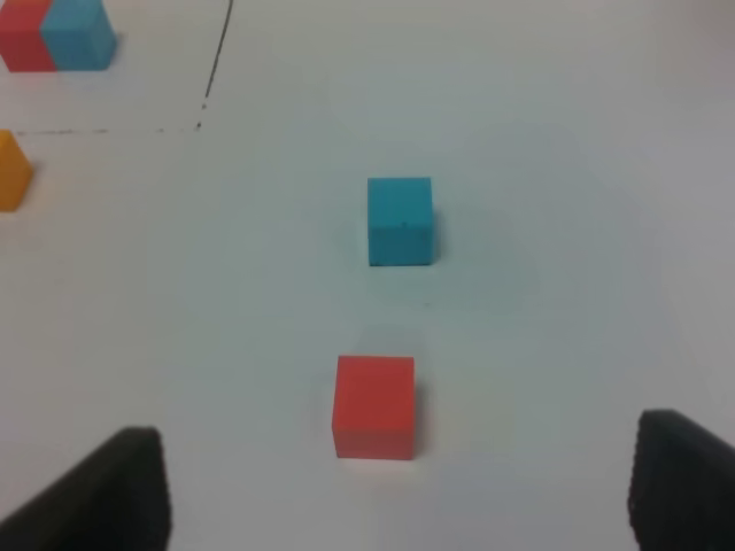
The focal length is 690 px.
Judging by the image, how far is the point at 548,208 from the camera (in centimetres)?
44.4

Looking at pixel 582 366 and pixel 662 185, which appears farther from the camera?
pixel 662 185

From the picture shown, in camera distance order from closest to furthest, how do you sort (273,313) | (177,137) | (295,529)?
(295,529) → (273,313) → (177,137)

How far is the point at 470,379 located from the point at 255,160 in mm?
219

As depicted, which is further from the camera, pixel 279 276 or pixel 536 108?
pixel 536 108

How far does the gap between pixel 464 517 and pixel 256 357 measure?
0.14 meters

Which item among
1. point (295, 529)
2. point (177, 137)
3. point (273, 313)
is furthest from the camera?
point (177, 137)

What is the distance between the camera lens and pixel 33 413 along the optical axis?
363 mm

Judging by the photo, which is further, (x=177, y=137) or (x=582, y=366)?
(x=177, y=137)

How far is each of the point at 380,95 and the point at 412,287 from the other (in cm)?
18.1

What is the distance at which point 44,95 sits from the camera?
52.8 centimetres

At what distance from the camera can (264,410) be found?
1.184 ft

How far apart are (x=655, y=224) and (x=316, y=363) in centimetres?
22.9

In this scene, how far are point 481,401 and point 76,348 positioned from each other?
22.4 cm

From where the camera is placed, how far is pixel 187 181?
467 mm

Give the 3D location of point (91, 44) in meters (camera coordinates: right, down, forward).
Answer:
(-0.205, -0.177, 0.524)

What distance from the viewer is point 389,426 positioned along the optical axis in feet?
1.05

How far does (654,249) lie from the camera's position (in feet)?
1.38

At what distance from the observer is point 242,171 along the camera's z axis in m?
0.47

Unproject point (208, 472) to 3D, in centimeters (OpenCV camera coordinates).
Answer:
(-7.7, 9.4, 34.1)

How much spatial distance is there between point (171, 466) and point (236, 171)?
0.21m

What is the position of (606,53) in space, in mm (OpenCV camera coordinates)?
(188, -176, 543)

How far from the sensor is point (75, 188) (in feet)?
1.53
